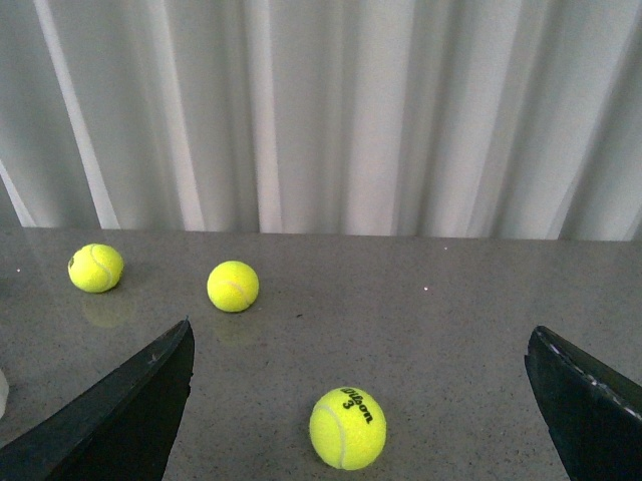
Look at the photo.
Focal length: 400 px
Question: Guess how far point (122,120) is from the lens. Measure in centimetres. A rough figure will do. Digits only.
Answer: 66

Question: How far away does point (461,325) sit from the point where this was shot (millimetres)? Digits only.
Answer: 530

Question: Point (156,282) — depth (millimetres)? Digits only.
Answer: 599

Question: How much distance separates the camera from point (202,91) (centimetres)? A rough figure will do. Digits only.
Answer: 62

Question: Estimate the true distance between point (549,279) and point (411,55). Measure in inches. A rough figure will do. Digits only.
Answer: 16

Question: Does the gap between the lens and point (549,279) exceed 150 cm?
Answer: No

